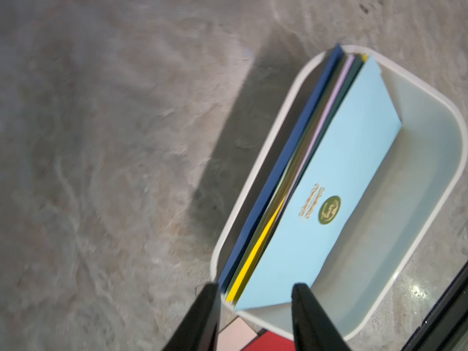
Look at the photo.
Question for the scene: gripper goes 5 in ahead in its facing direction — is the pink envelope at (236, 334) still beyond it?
no
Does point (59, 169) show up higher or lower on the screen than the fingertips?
Point (59, 169) is higher in the picture.
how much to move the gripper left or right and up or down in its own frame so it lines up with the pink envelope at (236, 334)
To center the pink envelope at (236, 334) on the tool axis, the gripper moves 0.026 m to the left and 0.214 m down.
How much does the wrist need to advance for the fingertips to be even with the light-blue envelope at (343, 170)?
Projected onto the approach axis, the distance from the fingertips to the light-blue envelope at (343, 170) comes to 0.102 m.
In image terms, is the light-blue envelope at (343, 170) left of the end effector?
no
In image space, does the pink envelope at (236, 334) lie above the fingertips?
No.
